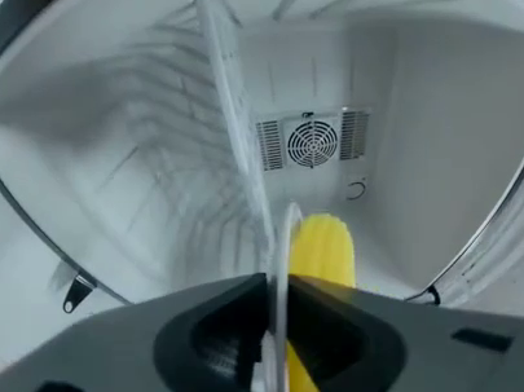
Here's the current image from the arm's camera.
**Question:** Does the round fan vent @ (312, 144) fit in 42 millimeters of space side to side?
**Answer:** no

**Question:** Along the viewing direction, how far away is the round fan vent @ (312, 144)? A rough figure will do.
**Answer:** 12 inches

